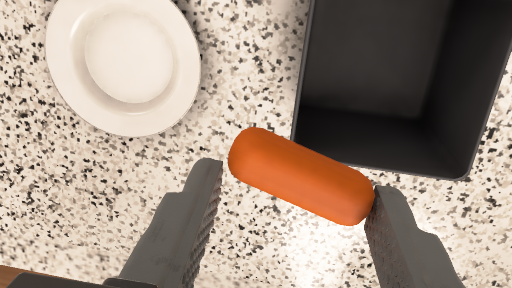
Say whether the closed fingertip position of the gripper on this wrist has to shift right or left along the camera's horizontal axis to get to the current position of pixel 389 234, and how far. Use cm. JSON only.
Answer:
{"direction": "right", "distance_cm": 2.7}

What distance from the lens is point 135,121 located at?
43.6cm

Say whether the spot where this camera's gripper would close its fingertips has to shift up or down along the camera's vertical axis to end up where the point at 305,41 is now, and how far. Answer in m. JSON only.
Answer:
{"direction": "up", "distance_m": 0.087}

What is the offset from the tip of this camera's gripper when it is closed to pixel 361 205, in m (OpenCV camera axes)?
(0.022, 0.002, -0.017)

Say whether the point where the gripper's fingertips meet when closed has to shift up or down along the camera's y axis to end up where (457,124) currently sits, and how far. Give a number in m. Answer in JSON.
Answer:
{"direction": "up", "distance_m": 0.035}

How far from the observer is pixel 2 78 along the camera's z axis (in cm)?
45.7

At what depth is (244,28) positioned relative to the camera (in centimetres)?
40.5

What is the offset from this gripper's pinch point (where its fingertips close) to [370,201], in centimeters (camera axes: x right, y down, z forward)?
(2.5, 0.1, -1.6)

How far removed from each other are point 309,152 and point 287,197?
0.71 inches

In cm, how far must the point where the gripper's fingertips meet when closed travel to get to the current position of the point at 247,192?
31.3

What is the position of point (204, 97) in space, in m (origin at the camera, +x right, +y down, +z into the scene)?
(-0.054, -0.049, 0.436)

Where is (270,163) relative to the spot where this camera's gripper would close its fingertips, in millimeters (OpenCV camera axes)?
(-10, -13, -19)

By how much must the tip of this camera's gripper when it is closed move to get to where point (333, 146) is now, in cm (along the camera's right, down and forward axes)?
(4.6, -1.8, 16.7)

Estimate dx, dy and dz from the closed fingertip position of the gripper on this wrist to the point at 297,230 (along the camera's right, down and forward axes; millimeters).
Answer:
(33, 81, 320)

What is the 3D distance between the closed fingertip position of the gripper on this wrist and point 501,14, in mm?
215

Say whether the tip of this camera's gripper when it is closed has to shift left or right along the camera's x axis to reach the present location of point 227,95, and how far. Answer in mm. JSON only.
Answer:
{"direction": "left", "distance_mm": 45}

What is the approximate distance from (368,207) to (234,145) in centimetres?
5.2

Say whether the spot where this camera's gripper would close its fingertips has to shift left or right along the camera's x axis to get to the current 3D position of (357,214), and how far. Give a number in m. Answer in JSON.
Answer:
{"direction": "right", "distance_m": 0.021}

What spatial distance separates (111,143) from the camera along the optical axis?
0.470 m
